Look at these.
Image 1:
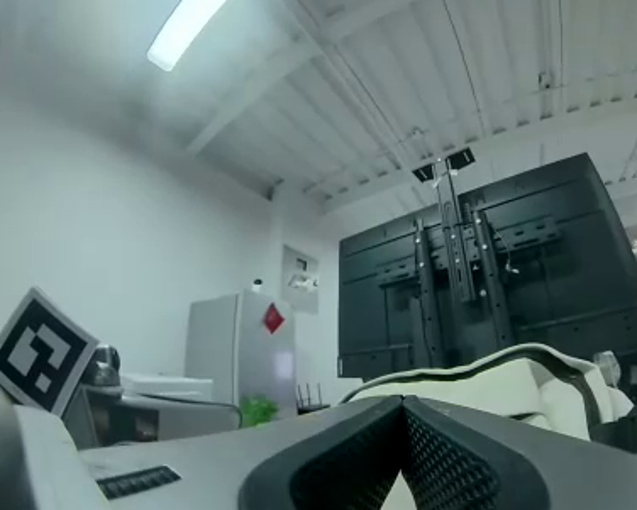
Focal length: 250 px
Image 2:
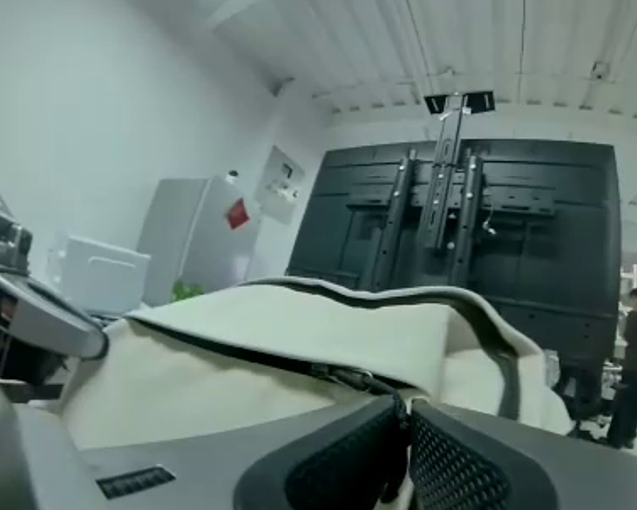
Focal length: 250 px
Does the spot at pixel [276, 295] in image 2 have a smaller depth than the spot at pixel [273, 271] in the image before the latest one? Yes
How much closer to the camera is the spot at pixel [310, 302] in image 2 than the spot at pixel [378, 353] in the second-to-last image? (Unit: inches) 28.7
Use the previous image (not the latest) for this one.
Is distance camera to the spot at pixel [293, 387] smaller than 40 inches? No
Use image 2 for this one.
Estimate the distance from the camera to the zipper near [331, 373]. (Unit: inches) 5.4
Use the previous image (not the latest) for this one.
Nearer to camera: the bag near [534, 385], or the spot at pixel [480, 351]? bag near [534, 385]
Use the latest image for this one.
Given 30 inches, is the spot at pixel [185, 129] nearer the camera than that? No
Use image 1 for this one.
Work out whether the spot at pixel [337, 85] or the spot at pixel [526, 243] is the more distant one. spot at pixel [337, 85]
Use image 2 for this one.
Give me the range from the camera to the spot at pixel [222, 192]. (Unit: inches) 61.0
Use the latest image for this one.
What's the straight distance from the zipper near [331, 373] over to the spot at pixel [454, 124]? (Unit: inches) 34.3
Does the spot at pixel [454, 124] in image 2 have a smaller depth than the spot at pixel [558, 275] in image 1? No
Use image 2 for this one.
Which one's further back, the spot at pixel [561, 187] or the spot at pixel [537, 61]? spot at pixel [537, 61]
